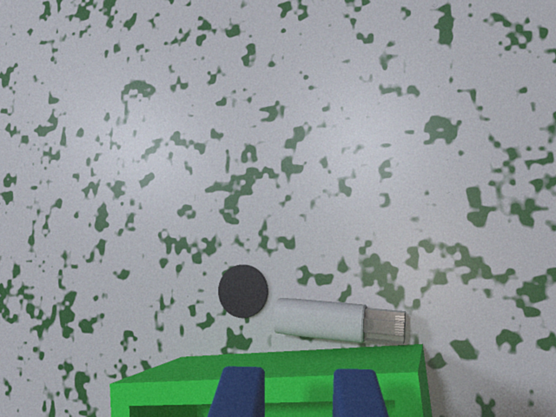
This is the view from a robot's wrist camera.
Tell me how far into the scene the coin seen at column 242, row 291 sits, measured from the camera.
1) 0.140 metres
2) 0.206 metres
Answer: 2) 0.206 metres
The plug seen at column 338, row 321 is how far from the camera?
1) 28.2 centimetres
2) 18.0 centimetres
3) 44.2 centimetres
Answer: 2) 18.0 centimetres
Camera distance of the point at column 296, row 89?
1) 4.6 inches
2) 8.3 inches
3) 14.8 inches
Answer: 2) 8.3 inches
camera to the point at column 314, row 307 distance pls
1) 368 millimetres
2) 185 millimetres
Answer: 2) 185 millimetres
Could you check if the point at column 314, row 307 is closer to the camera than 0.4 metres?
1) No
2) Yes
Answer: 2) Yes
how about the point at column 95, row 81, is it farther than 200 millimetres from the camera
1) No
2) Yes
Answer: 2) Yes
